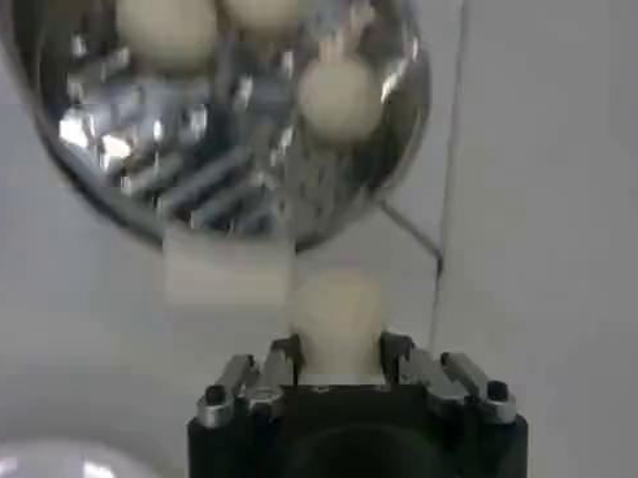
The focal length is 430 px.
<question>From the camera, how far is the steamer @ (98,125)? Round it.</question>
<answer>About 31 cm</answer>
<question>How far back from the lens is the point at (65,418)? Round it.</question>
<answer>About 39 cm</answer>
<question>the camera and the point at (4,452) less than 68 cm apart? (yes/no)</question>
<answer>Yes</answer>
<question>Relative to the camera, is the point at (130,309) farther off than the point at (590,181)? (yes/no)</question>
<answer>No</answer>
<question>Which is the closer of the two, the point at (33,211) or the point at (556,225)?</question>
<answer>The point at (33,211)</answer>
